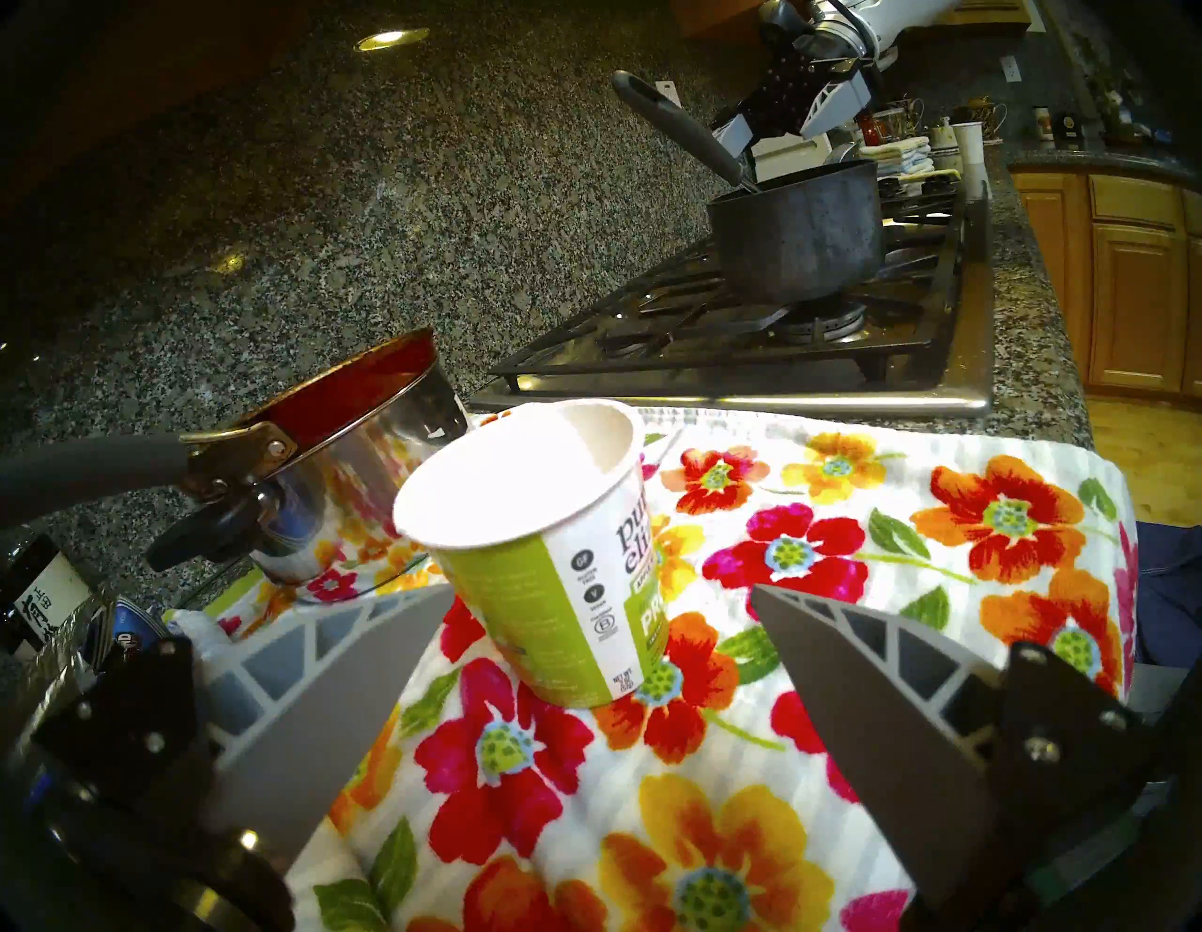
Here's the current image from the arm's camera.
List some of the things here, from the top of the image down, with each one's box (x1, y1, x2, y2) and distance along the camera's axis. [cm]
- stainless steel saucepan: [612, 71, 884, 305]; 32.5 cm
- white cup: [952, 121, 984, 165]; 93.4 cm
- gas stove: [469, 186, 993, 417]; 25.5 cm
- stainless steel saucepan: [0, 329, 468, 601]; 24.1 cm
- green and white paper cup: [393, 400, 668, 707]; 13.0 cm
- floral cloth towel: [289, 409, 1137, 932]; 12.9 cm

